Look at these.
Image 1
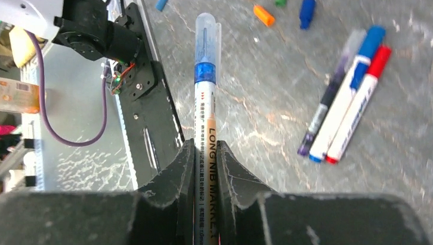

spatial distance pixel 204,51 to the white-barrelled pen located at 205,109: 3.3 centimeters
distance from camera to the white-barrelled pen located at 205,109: 13.2 centimeters
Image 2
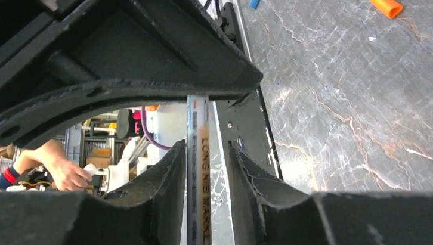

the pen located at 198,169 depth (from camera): 11.8 centimeters
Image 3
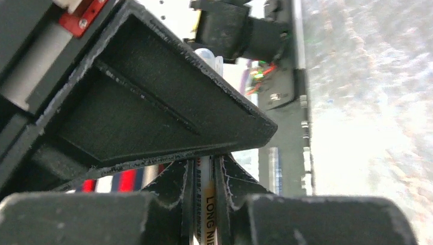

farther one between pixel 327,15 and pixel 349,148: pixel 327,15
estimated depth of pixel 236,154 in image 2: 11.8 centimeters
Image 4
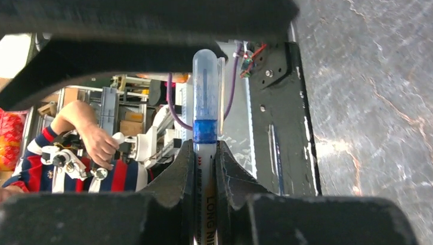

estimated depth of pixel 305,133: 31.7 centimeters
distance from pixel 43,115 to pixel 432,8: 381.5 centimeters
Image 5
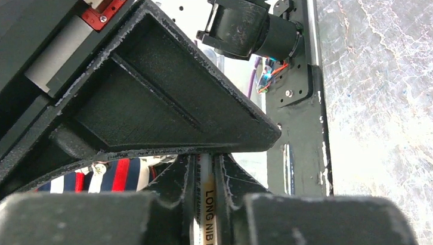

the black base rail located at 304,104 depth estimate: 36.4 centimeters
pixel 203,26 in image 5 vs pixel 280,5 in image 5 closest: pixel 203,26 in image 5
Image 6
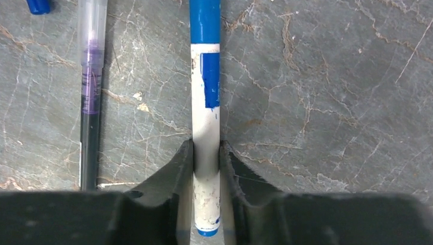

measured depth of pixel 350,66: 13.9 centimeters
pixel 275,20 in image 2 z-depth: 37.1 centimeters
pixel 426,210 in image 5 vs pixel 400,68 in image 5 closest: pixel 426,210 in image 5
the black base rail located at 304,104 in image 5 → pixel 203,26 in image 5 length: 17.5 centimeters
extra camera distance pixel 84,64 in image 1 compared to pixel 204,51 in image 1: 45.3 centimeters
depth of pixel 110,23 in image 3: 7.9 centimeters
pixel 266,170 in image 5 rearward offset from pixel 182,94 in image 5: 30.7 centimeters
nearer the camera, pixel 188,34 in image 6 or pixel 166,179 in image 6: pixel 166,179 in image 6
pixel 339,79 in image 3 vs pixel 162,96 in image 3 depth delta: 18.5 centimeters
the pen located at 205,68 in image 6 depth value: 12.5 centimeters
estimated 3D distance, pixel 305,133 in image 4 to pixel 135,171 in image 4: 84.4 centimeters
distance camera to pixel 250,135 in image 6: 15.1 centimeters
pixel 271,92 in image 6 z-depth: 14.4 centimeters
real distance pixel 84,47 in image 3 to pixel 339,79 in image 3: 27.2 centimeters
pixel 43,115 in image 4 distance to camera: 319.6 centimeters
